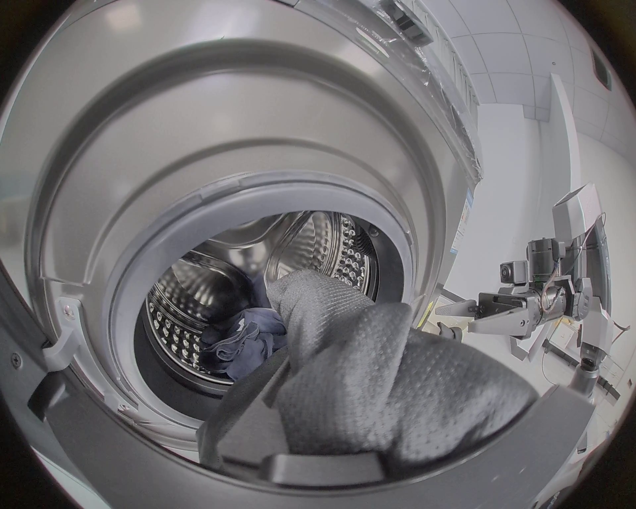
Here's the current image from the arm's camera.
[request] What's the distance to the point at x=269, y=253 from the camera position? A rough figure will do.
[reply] About 40 cm.
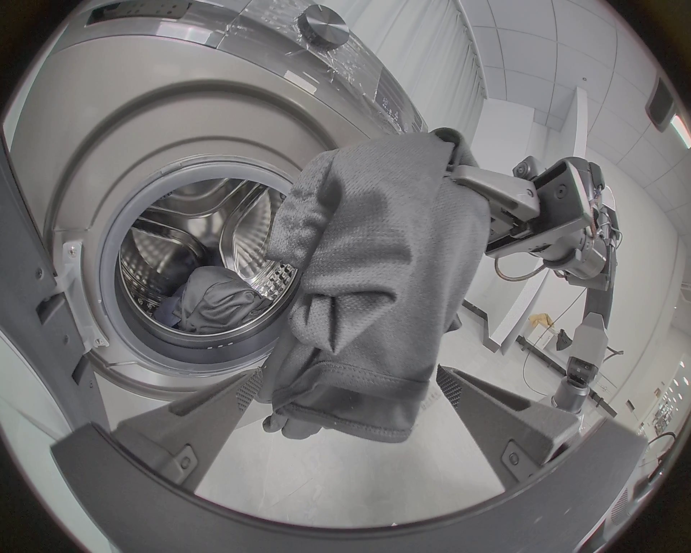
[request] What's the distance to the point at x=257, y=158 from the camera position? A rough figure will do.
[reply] About 17 cm.
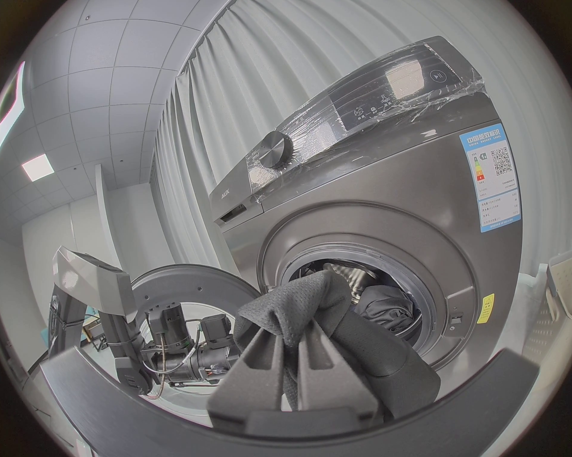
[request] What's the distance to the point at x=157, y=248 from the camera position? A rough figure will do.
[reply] About 328 cm.
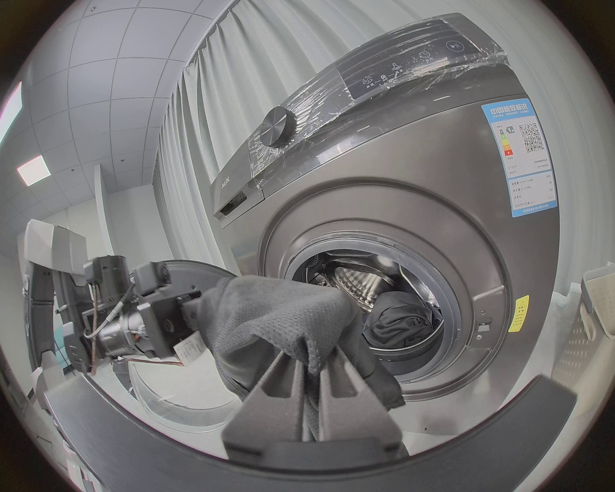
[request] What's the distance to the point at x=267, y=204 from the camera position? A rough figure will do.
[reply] About 28 cm.
